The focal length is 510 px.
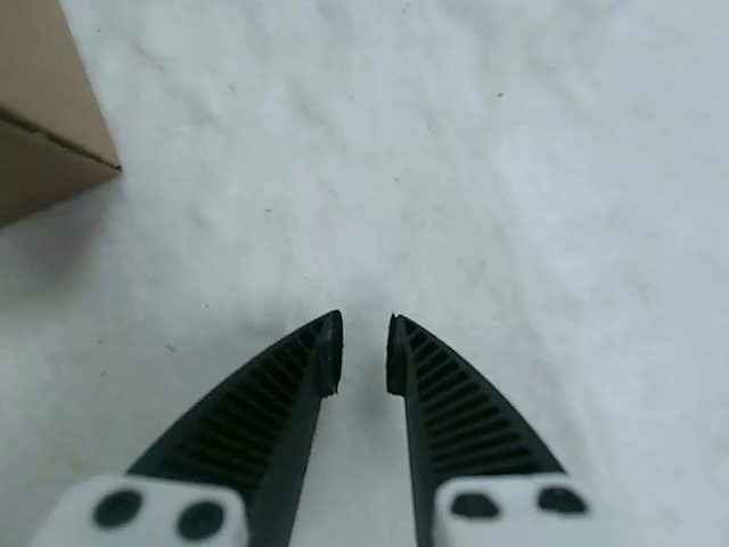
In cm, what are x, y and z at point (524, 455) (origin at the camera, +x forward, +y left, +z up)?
(8.8, -2.6, -3.1)

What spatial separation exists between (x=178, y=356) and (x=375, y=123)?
92mm

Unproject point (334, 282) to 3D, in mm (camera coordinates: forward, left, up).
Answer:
(153, 12, -2)

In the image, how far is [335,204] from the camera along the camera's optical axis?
0.155m

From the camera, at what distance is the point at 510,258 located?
15.1 cm

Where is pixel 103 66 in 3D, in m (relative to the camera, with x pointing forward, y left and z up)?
(0.163, 0.086, 0.066)

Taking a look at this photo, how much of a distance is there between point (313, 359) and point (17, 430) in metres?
0.106

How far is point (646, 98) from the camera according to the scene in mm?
153

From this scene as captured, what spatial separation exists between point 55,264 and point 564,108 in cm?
16.2

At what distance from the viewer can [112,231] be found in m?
0.159

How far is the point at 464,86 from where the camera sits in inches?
6.13

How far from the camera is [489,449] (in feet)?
0.292

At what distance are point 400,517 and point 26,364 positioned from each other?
12.2cm

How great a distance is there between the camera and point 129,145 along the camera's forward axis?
6.32 inches

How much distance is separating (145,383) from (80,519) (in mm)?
92

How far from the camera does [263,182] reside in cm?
15.7

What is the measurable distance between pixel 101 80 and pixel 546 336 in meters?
0.158

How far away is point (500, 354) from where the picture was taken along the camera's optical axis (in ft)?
0.485
